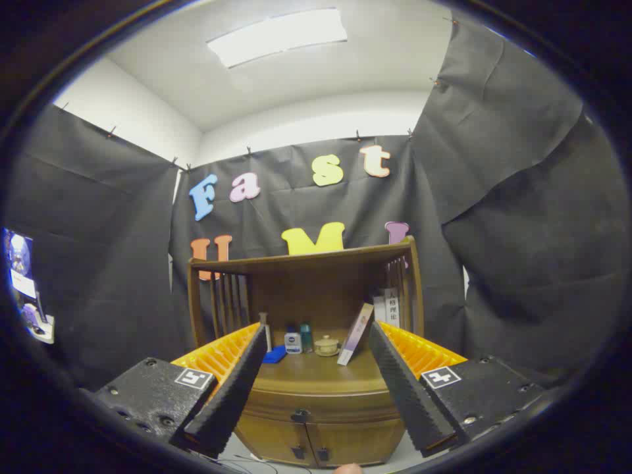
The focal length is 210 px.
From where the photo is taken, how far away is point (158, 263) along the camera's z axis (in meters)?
1.054

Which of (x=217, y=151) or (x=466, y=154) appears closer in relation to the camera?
(x=466, y=154)

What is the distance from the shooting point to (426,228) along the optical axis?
3.429ft

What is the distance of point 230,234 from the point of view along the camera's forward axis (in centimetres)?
119.5

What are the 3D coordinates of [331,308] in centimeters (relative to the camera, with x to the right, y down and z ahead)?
(5.5, 29.7, 72.9)

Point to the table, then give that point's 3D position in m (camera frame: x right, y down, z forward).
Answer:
[316,375], at (-0.001, 0.445, 0.472)

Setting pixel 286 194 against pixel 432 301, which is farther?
pixel 286 194

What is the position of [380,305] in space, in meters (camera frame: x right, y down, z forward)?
(0.184, 0.222, 0.556)

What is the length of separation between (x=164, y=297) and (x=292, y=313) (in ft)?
2.933

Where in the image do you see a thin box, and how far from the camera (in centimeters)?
(355, 334), 54.0 centimeters

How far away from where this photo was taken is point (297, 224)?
117.1cm

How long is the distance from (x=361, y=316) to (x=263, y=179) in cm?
111.3

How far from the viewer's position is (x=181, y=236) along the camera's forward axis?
47.10 inches

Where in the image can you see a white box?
(390, 305)

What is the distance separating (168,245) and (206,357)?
1431mm

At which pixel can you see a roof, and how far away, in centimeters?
(302, 260), 47.7 centimeters

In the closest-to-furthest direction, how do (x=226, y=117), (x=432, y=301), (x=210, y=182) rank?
(x=432, y=301)
(x=210, y=182)
(x=226, y=117)

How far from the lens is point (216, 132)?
2179mm

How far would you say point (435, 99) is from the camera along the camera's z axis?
818 mm

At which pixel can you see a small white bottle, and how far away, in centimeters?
(292, 342), 66.9 centimeters

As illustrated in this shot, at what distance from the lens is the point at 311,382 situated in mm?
425

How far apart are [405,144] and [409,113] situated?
0.914 meters

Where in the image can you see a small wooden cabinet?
(316, 421)
